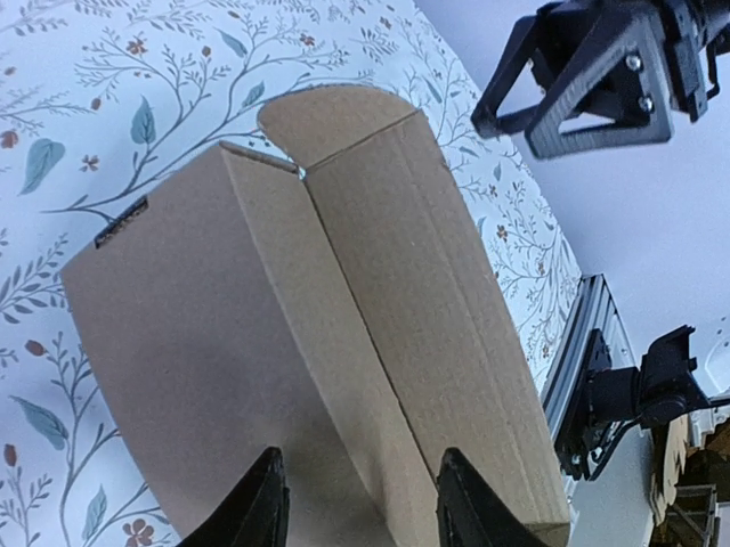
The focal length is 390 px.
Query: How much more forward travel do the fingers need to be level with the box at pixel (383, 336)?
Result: About 4.2 cm, forward only.
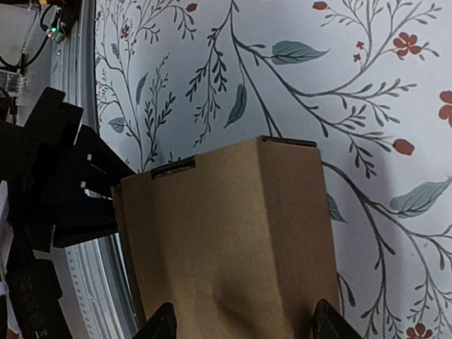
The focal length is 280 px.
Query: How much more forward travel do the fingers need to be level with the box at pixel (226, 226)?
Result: About 1.6 cm, forward only.
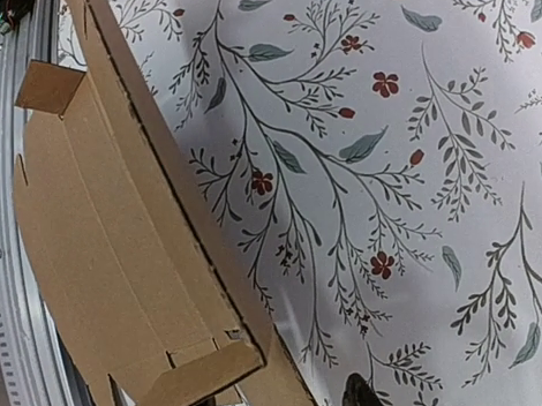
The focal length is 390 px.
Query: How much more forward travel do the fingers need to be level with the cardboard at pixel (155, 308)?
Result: About 10.8 cm, forward only.
